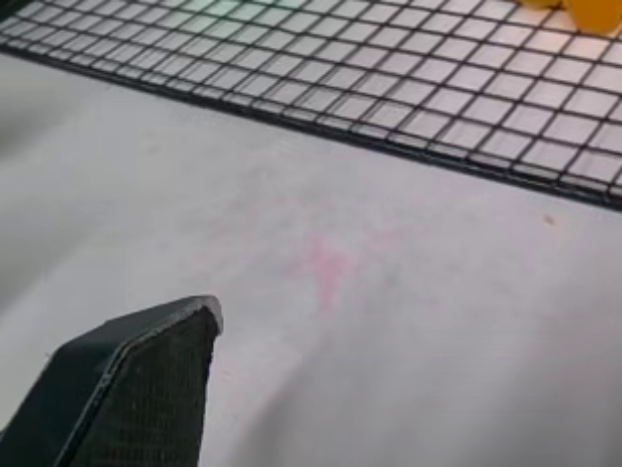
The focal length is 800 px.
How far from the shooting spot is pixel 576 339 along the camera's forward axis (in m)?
0.148

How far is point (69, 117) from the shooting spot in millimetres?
273

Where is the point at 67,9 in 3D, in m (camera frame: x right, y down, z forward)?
(-0.097, -0.090, 0.341)

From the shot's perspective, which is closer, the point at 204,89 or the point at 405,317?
the point at 405,317

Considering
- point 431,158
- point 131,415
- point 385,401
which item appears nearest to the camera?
point 131,415

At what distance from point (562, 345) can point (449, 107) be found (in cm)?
9.0

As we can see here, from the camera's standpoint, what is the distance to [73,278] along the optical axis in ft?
0.684

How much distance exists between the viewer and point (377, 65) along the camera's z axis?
244mm

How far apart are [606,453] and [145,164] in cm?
15.8

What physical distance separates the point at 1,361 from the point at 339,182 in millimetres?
91

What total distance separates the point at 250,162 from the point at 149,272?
4.4 centimetres

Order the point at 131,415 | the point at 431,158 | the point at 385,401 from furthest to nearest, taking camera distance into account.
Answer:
the point at 431,158 > the point at 385,401 > the point at 131,415

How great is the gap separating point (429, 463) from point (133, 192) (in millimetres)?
126

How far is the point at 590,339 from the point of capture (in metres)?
0.147

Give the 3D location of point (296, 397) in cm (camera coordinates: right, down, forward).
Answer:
(-0.3, 3.3, 15.8)

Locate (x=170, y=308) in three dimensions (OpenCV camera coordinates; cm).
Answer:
(-1.7, 0.9, 9.9)

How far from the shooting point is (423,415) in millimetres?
146

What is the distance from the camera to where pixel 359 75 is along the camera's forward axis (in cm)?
24.2

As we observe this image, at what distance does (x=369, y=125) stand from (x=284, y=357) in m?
0.081

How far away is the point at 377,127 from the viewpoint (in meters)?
0.220

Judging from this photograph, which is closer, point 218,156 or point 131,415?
point 131,415

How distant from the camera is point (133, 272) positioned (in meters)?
0.204
